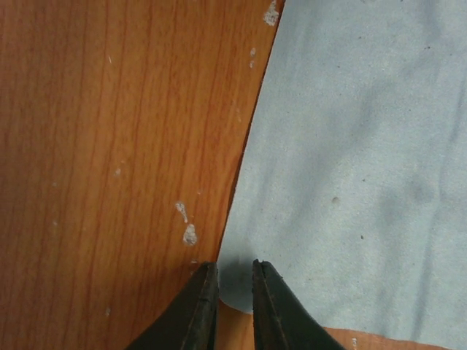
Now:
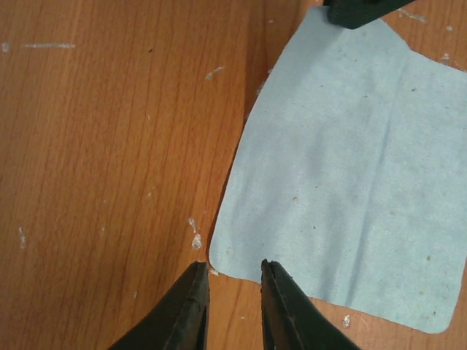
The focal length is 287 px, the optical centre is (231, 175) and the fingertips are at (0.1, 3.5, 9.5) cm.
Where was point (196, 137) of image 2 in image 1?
[181, 86]
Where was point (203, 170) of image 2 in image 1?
[193, 134]
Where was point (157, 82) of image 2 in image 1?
[119, 7]
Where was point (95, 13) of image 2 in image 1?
out of view
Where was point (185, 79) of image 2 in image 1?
[160, 1]
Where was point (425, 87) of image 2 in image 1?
out of view
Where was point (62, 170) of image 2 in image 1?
out of view
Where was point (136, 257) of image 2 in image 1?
[105, 261]
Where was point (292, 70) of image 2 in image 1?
out of view
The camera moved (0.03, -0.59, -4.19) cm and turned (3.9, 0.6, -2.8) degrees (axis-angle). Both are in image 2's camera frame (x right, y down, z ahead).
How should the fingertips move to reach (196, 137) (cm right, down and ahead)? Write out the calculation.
In image 1: (181, 86)
Lens distortion: small
With the camera's turn undone = (181, 86) rotated by (-3.9, -0.6, 2.8) degrees = (183, 105)
Disparity in y = 105 - 137 = -32 px
Pixels from centre = 105 - 175 = -70 px
Depth = (focal length · move down - pixels from centre · move ahead) / disparity = (287 · (-0.59) - (-70) · (-4.19)) / (-32) = (-169.33 - 293.3) / (-32) = -462.63 / (-32) = 14.5 cm
Right of the camera = (x - centre x) · depth / focal length = (196 - 231) · 14.5 / 287 = -1.8 cm
Down from the camera = (y - centre y) · depth / focal length = (137 - 175) · 14.5 / 287 = -1.9 cm
Offset = (right, down, depth) - fingertips = (-1.8, -1.9, 14.5) - (0.1, 3.5, 9.5) = (-1.9, -5.4, 5.0) cm
Is that point where the fingertips would close? no
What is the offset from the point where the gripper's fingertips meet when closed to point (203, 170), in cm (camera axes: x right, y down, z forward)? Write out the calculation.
In image 1: (193, 134)
Lens distortion: small
With the camera's turn undone = (193, 134) rotated by (-3.9, -0.6, 2.8) degrees = (192, 152)
Disparity in y = 152 - 170 = -18 px
Pixels from centre = 152 - 175 = -23 px
Depth = (focal length · move down - pixels from centre · move ahead) / disparity = (287 · (-0.59) - (-23) · (-4.19)) / (-18) = (-169.33 - 96.37) / (-18) = -265.7 / (-18) = 14.8 cm
Right of the camera = (x - centre x) · depth / focal length = (203 - 231) · 14.8 / 287 = -1.4 cm
Down from the camera = (y - centre y) · depth / focal length = (170 - 175) · 14.8 / 287 = -0.3 cm
Offset = (right, down, depth) - fingertips = (-1.4, -0.3, 14.8) - (0.1, 3.5, 9.5) = (-1.5, -3.8, 5.3) cm
Is that point where the fingertips would close? no
